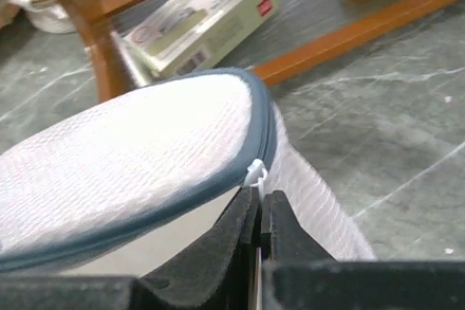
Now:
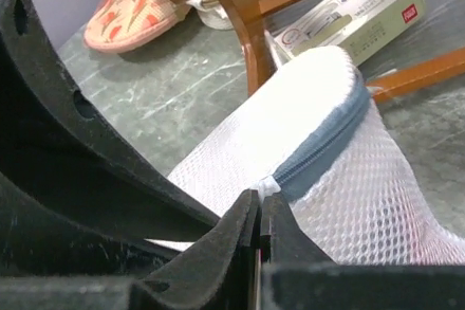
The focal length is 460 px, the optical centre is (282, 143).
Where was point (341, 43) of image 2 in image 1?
[199, 39]
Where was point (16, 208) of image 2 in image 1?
moved
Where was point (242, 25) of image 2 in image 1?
[85, 25]
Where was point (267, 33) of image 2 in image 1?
[115, 33]
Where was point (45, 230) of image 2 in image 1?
moved
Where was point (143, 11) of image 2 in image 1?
out of view
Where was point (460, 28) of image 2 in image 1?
[313, 20]
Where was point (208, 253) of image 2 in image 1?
on the gripper
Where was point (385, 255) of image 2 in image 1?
hidden
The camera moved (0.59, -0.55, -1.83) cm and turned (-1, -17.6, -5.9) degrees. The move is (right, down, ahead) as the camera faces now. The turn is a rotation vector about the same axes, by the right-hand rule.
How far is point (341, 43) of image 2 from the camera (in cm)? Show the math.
In image 1: (199, 39)
Lens distortion: small
Corrected for the turn = (199, 39) rotated by (1, 17.6, 5.9) degrees = (353, 30)
Disparity in y = 30 - 43 = -13 px
Pixels from centre = 30 - 143 = -113 px
Depth = (focal length × move down - pixels from centre × move ahead) / disparity = (460 × (-0.55) - (-113) × (-1.83)) / (-13) = (-253 - 206.79) / (-13) = -459.79 / (-13) = 35.4 cm
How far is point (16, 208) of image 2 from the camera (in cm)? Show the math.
In image 1: it moved, so can't triangulate
Depth by eye ≈ 9.3 cm
